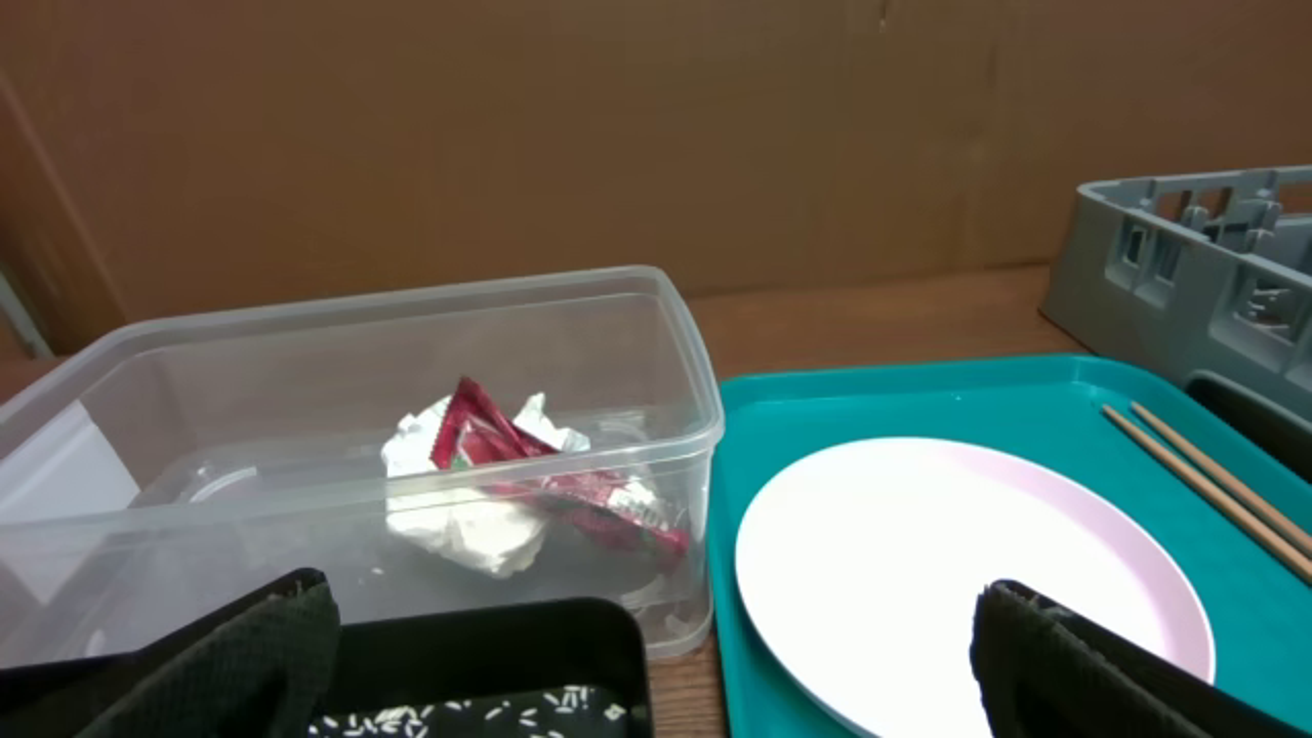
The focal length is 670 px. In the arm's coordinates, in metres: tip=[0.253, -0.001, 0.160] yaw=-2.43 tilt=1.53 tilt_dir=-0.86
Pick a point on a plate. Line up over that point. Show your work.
Plate: at (894, 521)
Spot straight below the gripper: below the picture
Offset right in the picture ≈ 0.113 m
Offset up in the picture ≈ 0.189 m
Picture right, in the arm's axes = (cos(yaw), sin(yaw)) = (cos(-2.43), sin(-2.43)) = (-0.757, -0.653)
Picture up, in the arm's axes = (-sin(yaw), cos(yaw)) = (0.653, -0.757)
Move = offset right · picture right + offset up · picture up = 0.113 · (-0.757, -0.653) + 0.189 · (0.653, -0.757) = (0.038, -0.217) m
Goal = tip + move = (0.253, -0.001) + (0.038, -0.217) = (0.291, -0.218) m
Length of the move = √(0.038² + (-0.217)²) = 0.220 m
Lined up before moving (within 0.02 m)? 0.220 ≥ 0.02, so no
